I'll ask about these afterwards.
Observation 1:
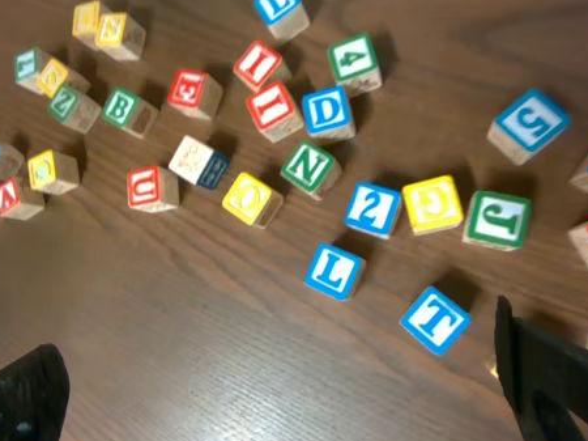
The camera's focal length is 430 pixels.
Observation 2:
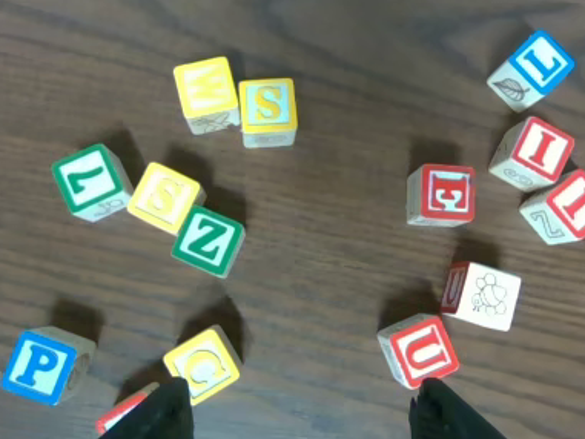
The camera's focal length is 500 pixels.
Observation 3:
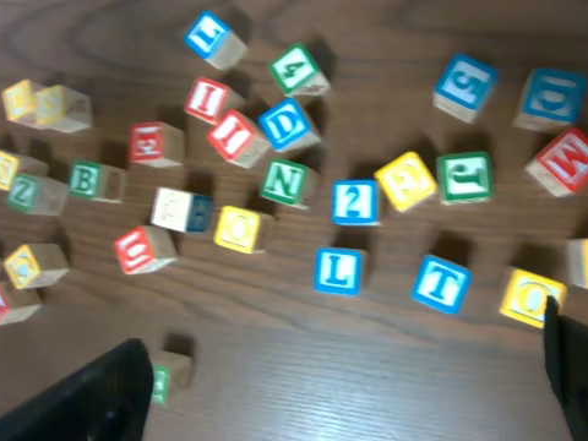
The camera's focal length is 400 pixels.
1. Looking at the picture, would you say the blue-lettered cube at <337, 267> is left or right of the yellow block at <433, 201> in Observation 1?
left
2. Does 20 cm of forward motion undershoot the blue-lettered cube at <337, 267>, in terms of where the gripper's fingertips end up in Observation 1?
nope
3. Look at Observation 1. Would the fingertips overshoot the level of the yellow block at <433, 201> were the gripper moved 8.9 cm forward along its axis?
nope
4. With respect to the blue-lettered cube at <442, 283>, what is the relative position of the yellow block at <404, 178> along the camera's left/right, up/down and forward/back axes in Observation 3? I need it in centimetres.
left: 2.3 cm, up: 6.9 cm, forward: 1.1 cm
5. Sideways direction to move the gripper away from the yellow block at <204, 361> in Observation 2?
right
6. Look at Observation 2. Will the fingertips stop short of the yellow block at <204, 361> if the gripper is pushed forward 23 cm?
nope
